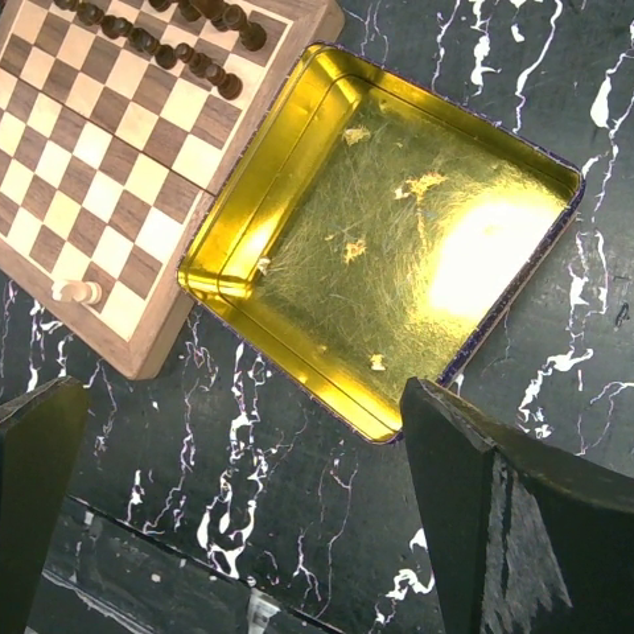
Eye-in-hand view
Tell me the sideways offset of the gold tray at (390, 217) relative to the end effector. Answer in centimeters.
right by 8.4 cm

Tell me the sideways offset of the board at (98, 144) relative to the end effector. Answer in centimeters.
left by 11.7 cm

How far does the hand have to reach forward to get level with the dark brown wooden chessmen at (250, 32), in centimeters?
about 29.5 cm

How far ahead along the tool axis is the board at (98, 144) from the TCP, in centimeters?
about 29.8 cm

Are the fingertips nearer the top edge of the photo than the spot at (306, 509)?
yes

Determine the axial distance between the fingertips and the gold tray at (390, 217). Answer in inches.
about 7.5 in

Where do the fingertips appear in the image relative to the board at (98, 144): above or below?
below

